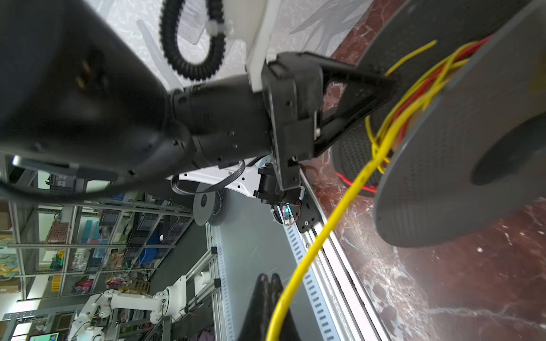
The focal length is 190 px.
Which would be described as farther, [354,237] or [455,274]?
[354,237]

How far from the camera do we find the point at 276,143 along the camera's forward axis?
0.352ft

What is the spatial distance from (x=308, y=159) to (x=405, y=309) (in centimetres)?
35.1

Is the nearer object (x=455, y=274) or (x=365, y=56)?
(x=365, y=56)

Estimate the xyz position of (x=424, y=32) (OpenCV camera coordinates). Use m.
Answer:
(0.106, -0.087, 0.128)

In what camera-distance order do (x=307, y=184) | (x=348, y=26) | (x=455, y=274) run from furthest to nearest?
(x=348, y=26) > (x=307, y=184) > (x=455, y=274)

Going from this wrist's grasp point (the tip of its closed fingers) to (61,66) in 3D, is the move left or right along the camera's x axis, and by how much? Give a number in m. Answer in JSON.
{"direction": "left", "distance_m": 0.054}

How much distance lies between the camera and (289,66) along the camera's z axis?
0.339 ft

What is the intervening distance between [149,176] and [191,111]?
5.2cm

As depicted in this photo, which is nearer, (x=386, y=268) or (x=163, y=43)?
(x=163, y=43)

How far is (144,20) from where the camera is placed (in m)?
0.448

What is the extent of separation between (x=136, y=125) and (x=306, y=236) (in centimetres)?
45.9

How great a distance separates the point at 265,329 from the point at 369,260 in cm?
37.7

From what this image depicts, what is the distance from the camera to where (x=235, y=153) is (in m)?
0.134

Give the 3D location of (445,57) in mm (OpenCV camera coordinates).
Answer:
(126, -75, 135)

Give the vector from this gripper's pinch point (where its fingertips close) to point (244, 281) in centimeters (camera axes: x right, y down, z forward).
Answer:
(-6.8, 28.2, 53.0)

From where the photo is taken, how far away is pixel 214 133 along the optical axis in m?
0.123

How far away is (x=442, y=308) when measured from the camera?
0.278 metres

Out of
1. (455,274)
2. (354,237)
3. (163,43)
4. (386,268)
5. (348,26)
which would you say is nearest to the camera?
(163,43)

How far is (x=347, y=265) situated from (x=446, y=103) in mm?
383

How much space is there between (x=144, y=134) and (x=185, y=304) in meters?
0.994

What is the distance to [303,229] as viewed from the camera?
19.10 inches

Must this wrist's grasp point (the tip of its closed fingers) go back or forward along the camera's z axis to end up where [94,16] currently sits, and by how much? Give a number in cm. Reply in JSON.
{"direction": "back", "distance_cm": 3.2}

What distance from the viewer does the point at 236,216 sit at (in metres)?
0.748

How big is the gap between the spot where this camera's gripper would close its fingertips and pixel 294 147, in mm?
68

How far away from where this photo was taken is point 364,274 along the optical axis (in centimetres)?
36.6

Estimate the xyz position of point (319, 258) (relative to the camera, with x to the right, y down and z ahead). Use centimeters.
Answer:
(12.3, 18.7, 44.2)
